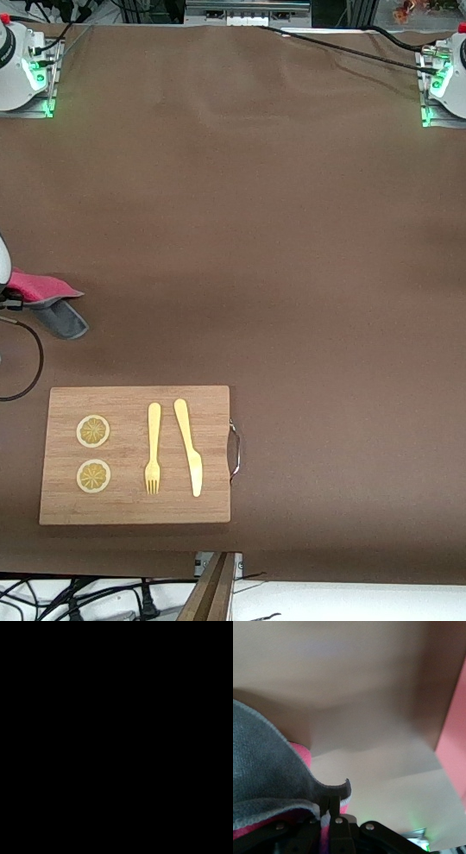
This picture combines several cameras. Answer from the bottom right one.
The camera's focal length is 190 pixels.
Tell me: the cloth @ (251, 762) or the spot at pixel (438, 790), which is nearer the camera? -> cloth @ (251, 762)
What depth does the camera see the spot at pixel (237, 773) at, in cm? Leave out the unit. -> 14.5
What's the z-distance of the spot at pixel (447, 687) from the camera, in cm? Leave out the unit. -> 23.5
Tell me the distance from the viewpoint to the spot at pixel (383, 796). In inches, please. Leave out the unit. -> 14.9
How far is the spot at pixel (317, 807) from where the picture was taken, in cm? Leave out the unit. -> 13.3
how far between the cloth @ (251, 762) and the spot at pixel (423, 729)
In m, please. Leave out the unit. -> 0.227
